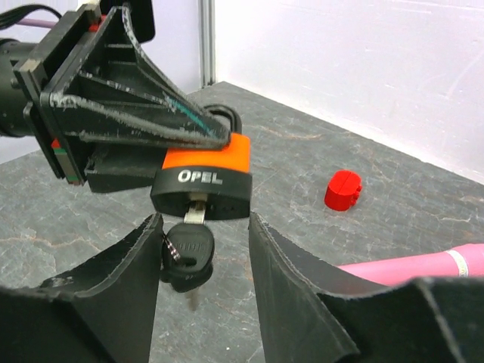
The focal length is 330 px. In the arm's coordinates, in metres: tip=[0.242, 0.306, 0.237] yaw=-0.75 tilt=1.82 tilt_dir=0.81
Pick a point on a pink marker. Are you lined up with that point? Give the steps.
Pink marker: at (482, 260)
Spot straight below the gripper: (206, 220)
Gap right in the picture ≈ 0.299 m
Gap up in the picture ≈ 0.125 m (as if seen from straight overhead; perspective puts the point's pixel below the landing spot)
Picture right, in the arm's axes = (cos(yaw), sin(yaw)) = (cos(-0.75), sin(-0.75)) = (0.732, -0.682)
Picture up, in the arm's axes = (-sin(yaw), cos(yaw)) = (0.682, 0.732)
Move = gap right · picture right + gap up · picture up = 0.299 · (0.732, -0.682) + 0.125 · (0.682, 0.732) = (0.304, -0.112) m
New position = tip + move = (0.242, 0.306) + (0.304, -0.112) = (0.546, 0.194) m
Distance to move = √(0.304² + (-0.112)²) = 0.324 m
Lined up (within 0.02 m)? 0.324 ≥ 0.02, so no
